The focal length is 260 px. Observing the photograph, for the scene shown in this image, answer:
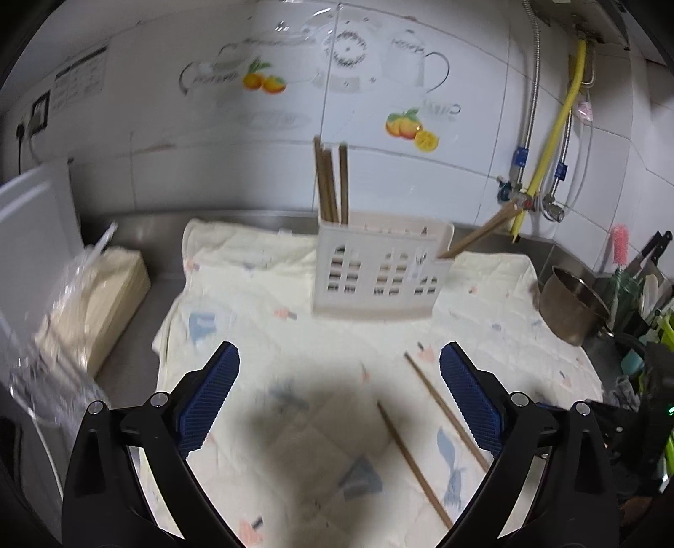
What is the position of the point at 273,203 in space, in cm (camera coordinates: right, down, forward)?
(-10.7, -11.2, 40.1)

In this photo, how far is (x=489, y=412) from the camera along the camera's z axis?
64 millimetres

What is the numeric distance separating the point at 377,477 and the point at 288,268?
1.055ft

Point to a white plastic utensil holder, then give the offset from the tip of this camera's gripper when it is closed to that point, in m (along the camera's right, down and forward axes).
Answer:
(379,274), offset (0.051, -0.032, 0.200)

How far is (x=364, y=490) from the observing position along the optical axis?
171 millimetres

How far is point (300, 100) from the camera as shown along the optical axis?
12.51 inches

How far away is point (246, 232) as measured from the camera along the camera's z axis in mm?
368

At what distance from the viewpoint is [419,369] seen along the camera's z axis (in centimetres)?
30.0

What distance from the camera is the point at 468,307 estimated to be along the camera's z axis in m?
0.428

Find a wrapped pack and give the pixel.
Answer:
[89, 304]

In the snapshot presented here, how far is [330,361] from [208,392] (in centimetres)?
23.8

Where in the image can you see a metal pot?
(573, 304)

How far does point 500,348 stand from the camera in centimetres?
34.3

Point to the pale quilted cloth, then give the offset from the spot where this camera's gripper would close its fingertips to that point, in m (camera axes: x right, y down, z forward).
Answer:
[253, 287], offset (-0.133, -0.012, 0.253)

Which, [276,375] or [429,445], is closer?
[429,445]

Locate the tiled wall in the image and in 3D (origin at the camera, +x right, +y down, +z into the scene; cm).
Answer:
[211,169], at (-20.2, -16.3, 34.9)

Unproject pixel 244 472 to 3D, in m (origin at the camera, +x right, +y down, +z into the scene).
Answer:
(-0.086, 0.179, 0.170)

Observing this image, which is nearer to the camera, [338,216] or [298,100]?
[338,216]

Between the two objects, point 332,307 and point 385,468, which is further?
point 332,307

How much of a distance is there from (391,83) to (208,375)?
426mm

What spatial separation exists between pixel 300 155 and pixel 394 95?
0.585 ft

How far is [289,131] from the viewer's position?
0.342 meters
